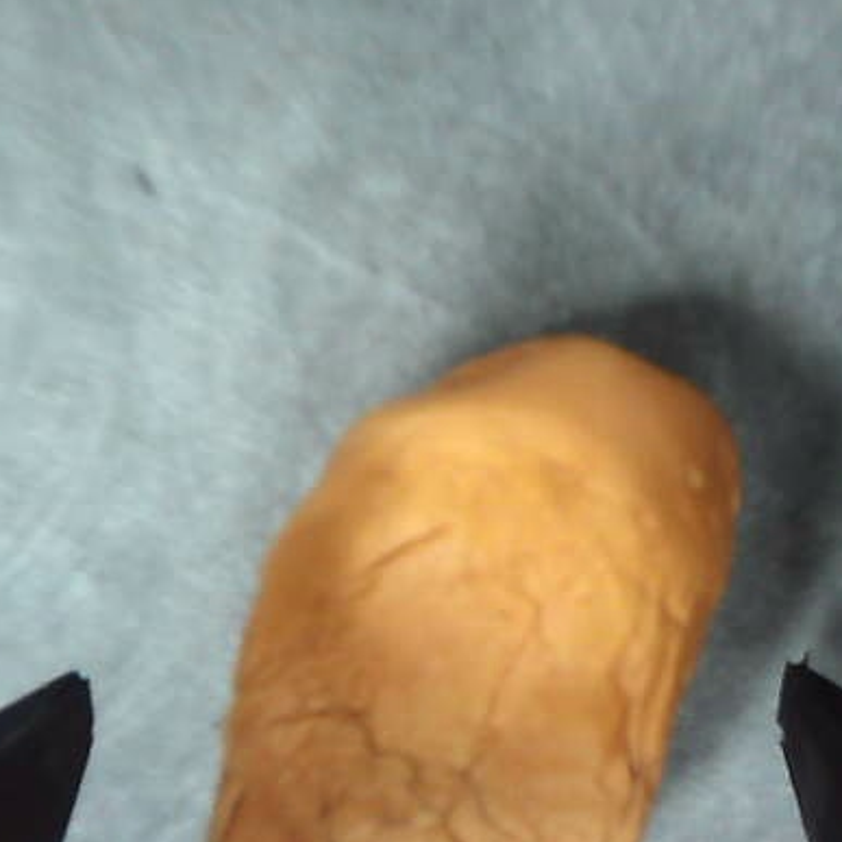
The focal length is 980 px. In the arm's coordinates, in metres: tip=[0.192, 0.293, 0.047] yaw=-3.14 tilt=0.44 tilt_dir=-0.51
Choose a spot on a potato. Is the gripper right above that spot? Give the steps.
Potato: at (497, 577)
Where the gripper would land: (443, 702)
Offset right in the image ≈ 0.014 m
Offset up in the image ≈ 0.024 m
Image right, in the arm's axes = (cos(yaw), sin(yaw)) = (cos(-3.14), sin(-3.14)) = (-1.000, -0.002)
Image up, in the arm's axes = (-sin(yaw), cos(yaw)) = (0.002, -1.000)
Move = offset right × image right + offset up × image up = 0.014 × (-1.000, -0.002) + 0.024 × (0.002, -1.000) = (-0.014, -0.024) m
Target = tip + move = (0.192, 0.293) + (-0.014, -0.024) = (0.178, 0.269) m
Length of the move = √((-0.014)² + (-0.024)²) = 0.028 m
Lined up (within 0.02 m)? 0.028 ≥ 0.02, so no
